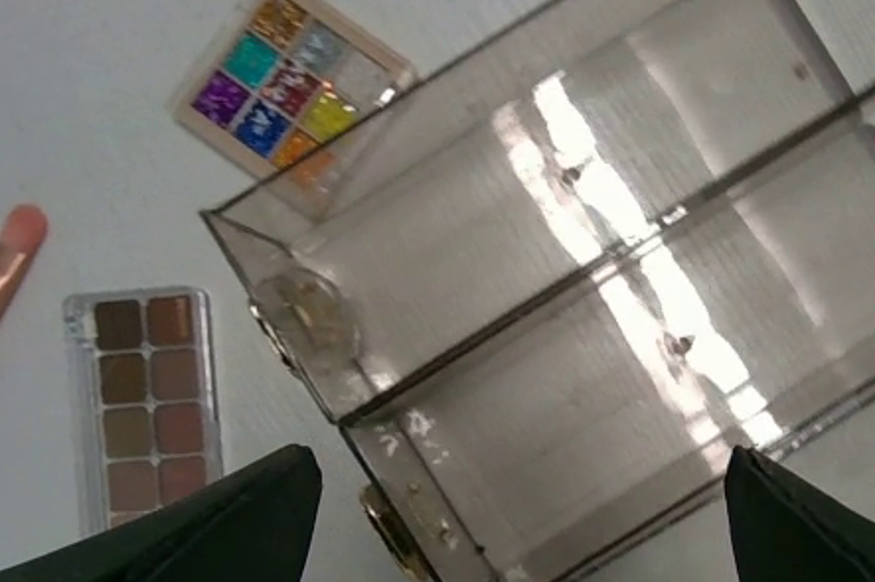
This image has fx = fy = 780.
Is the horizontal gap from the multicoloured palette at (287, 81) to the left edge bigger than half the image width?
=> No
If the image were flipped only top to bottom, which side of the multicoloured palette at (287, 81) would the coral-pink brush stick at (24, 229) be on, left or right?
=> Left
Which way should the coral-pink brush stick at (24, 229) slide to reach the nearer side edge of the photo, left or right?
=> Left
Is a small leftward camera yaw a good way to centre the brown palette at (143, 340)?
=> Yes
Going to the brown palette at (143, 340) and then back again, does the gripper move leftward first, in the camera's view?
=> Yes
In top-left-origin pixel coordinates, is the y of the brown palette at (143, 340) minus the y of the coral-pink brush stick at (24, 229) negative or positive?
=> Positive
